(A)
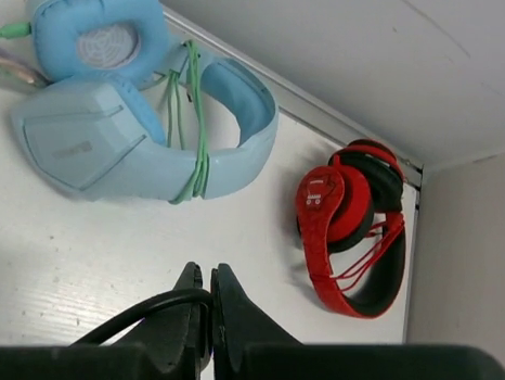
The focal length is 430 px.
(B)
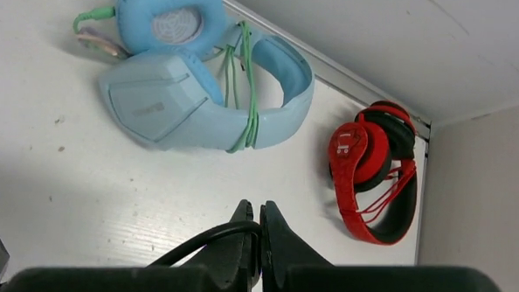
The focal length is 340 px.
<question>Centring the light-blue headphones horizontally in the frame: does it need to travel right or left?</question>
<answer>right</answer>
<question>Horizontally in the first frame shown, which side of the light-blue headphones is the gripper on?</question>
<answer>right</answer>
